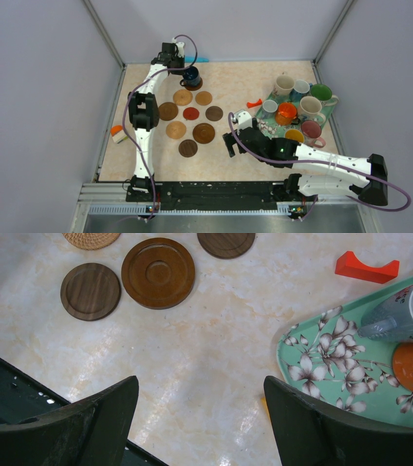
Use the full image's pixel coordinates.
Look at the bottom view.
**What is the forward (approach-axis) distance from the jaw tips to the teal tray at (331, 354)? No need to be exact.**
11 cm in the pointing direction.

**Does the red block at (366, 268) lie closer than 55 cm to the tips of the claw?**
Yep.

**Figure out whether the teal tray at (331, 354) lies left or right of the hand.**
My answer: right.

